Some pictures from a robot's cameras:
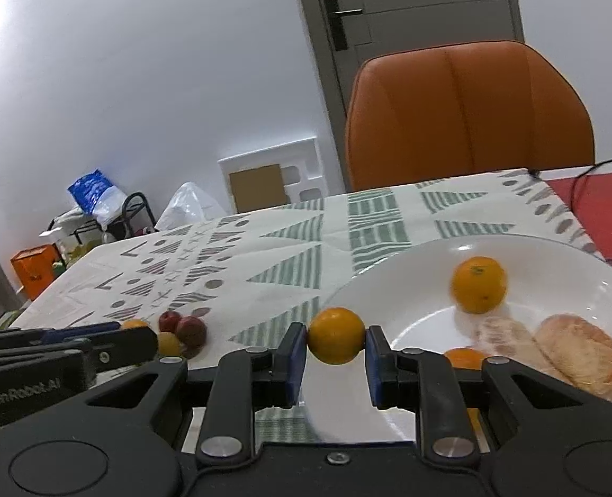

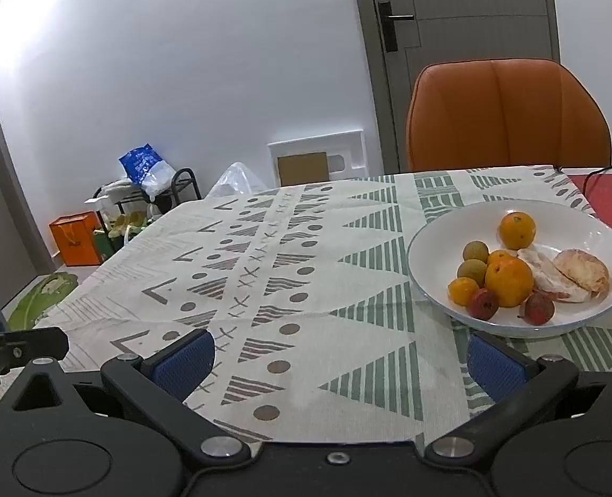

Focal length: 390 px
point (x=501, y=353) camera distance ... 3.9 inches.
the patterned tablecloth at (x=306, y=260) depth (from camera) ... 17.6 inches.
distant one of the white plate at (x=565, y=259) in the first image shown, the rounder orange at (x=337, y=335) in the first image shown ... The white plate.
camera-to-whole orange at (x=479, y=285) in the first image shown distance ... 9.4 inches.
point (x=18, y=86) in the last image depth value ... 81.3 inches.
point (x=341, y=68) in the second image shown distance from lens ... 65.6 inches.
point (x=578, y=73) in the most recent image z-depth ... 48.3 inches.
